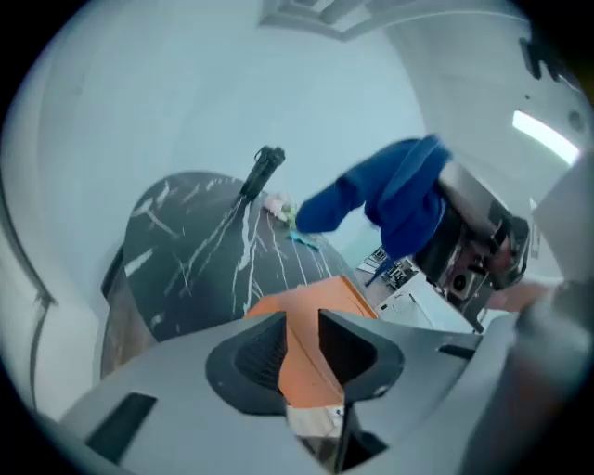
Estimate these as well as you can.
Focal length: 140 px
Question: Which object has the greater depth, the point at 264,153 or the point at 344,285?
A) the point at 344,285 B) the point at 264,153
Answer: B) the point at 264,153

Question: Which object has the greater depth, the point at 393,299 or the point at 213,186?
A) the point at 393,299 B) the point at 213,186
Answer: A) the point at 393,299

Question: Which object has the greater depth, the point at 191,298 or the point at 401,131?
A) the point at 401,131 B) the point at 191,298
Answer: A) the point at 401,131

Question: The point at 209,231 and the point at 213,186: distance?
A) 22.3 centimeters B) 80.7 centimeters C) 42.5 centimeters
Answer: A) 22.3 centimeters

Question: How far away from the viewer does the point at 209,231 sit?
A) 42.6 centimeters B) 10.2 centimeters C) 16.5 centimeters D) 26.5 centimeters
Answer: D) 26.5 centimeters

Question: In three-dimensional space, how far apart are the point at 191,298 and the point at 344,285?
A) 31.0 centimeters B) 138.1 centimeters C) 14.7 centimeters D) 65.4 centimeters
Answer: A) 31.0 centimeters

